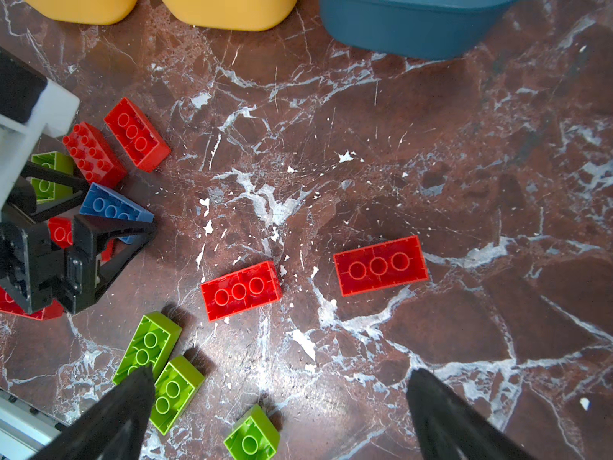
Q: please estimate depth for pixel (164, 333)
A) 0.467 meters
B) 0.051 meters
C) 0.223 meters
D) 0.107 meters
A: C) 0.223 meters
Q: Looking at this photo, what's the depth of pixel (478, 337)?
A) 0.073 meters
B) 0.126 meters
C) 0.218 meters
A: C) 0.218 meters
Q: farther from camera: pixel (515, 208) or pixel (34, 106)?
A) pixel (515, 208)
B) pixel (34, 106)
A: A) pixel (515, 208)
